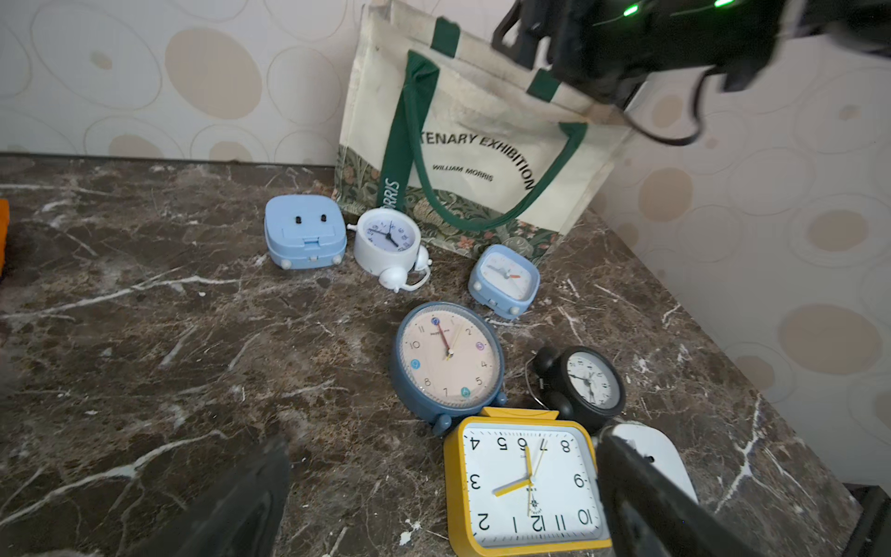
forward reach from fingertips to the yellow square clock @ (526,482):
0.111 m
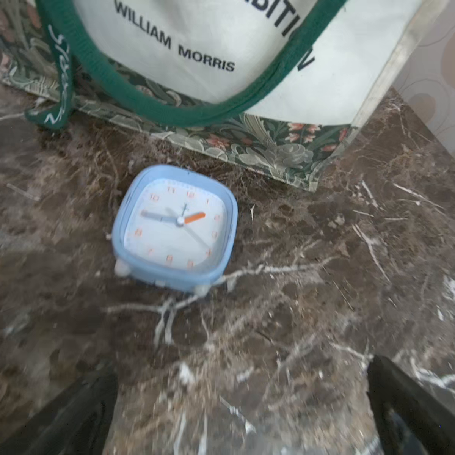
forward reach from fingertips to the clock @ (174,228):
0.125 m
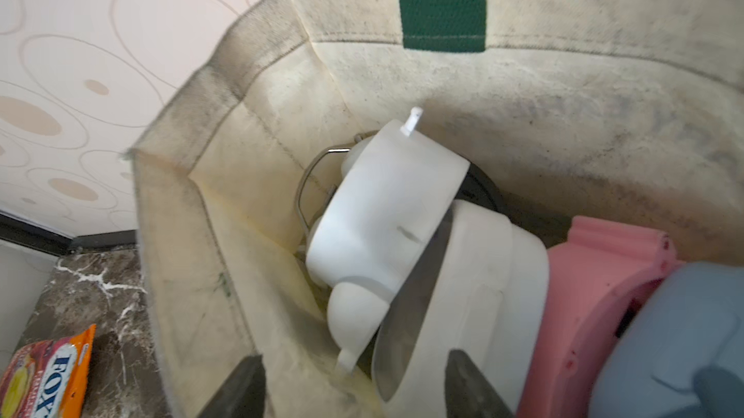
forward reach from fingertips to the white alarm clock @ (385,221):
0.056 m
